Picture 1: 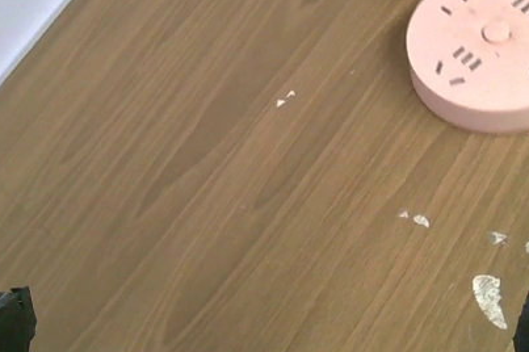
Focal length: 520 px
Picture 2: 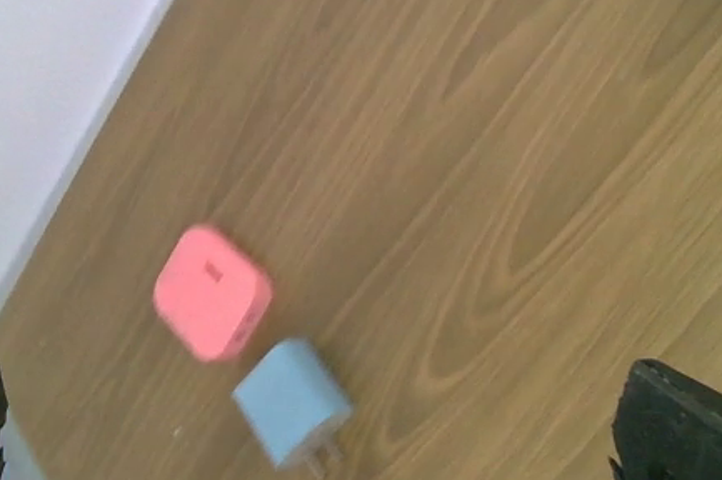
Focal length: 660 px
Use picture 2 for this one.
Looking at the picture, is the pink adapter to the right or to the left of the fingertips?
left

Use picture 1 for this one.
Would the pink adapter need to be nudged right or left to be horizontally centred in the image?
left

